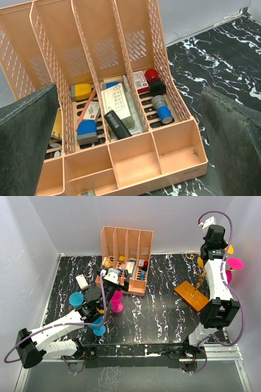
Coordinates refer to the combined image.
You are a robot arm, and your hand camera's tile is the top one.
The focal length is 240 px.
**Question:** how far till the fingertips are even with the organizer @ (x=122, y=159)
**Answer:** 71 mm

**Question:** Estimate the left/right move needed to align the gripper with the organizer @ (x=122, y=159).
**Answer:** left by 13 mm

